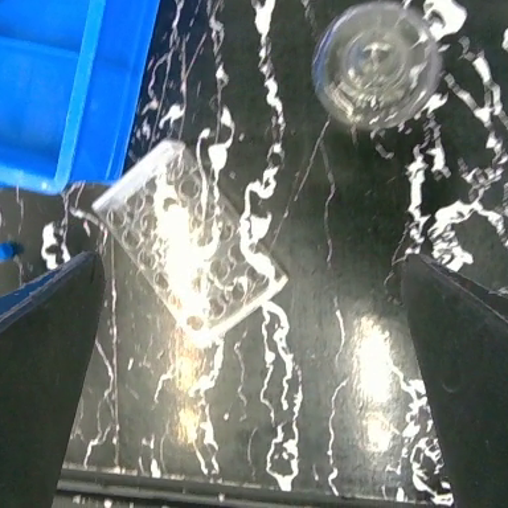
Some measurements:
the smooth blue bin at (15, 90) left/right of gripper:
left
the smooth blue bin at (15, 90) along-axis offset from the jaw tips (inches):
10
